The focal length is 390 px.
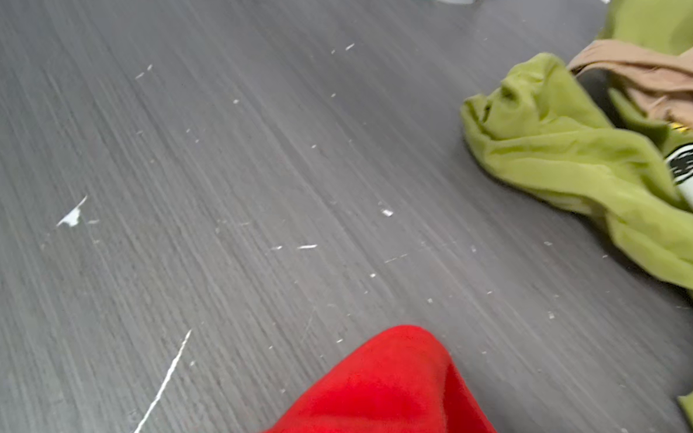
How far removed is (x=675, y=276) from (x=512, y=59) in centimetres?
26.2

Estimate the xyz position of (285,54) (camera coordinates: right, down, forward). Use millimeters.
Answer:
(-47, -125, 355)

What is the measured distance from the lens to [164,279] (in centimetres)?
22.6

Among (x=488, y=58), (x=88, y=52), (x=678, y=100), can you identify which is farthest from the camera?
(x=488, y=58)

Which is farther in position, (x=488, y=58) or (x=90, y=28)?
(x=488, y=58)

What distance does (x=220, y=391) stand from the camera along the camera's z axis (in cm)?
19.2

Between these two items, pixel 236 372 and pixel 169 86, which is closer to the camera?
pixel 236 372

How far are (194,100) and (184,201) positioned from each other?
0.293 feet

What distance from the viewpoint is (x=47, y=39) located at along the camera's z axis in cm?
33.8

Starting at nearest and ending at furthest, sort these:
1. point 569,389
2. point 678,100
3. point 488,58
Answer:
1. point 569,389
2. point 678,100
3. point 488,58

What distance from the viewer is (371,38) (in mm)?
383

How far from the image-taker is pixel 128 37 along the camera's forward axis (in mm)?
349

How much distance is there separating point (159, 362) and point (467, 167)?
22.8cm

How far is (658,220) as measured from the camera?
20.5 centimetres

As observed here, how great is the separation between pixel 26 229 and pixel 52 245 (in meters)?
0.018

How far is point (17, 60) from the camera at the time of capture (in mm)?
322

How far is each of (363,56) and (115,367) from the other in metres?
0.289

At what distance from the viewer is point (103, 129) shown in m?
0.288

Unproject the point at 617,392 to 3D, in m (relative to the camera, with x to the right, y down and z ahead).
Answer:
(0.154, 0.094, 0.195)

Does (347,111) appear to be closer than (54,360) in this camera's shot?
No

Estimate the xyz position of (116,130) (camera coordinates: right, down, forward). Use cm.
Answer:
(-14.6, -5.0, 28.9)

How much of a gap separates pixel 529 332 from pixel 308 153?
185mm

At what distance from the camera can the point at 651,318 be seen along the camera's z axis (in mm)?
224
